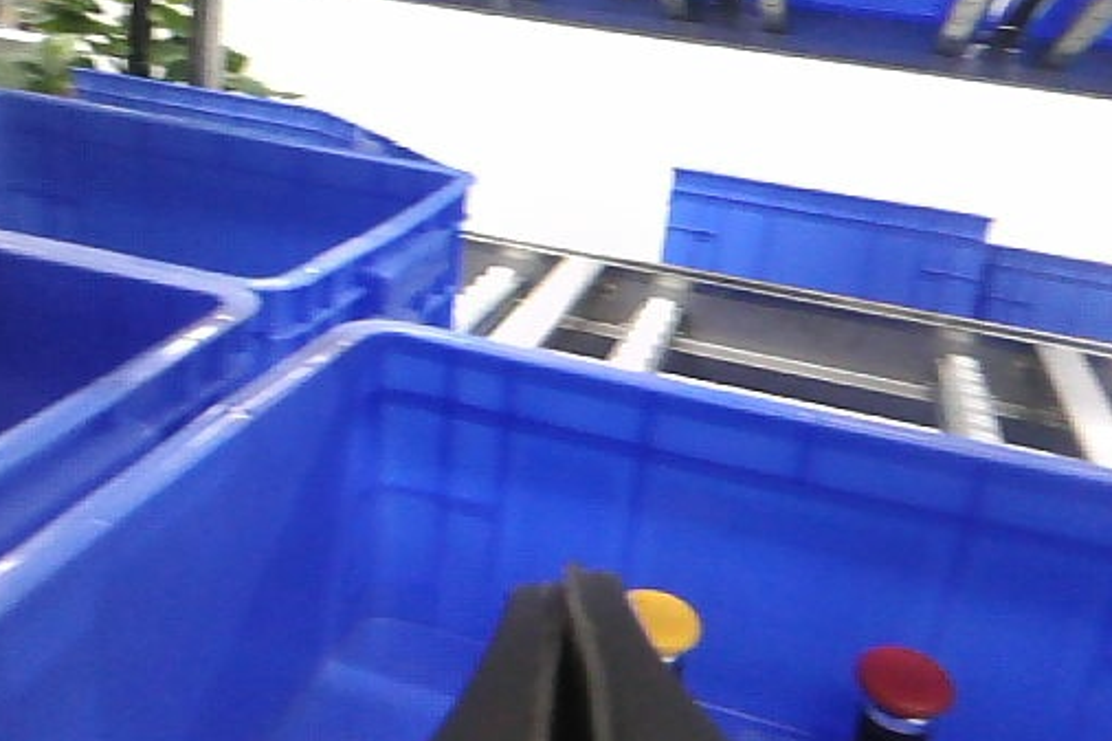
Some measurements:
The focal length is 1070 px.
Q: Suppose the robot is aiming for the red button at pixel (899, 676) but is positioned above the yellow button at pixel (671, 621) by mistake. To fix this, should it move right or left?
A: Right.
Q: Which way should a virtual pan shift the view, left or right, so that the red button at pixel (899, 676) drifts toward the edge?
A: Left.
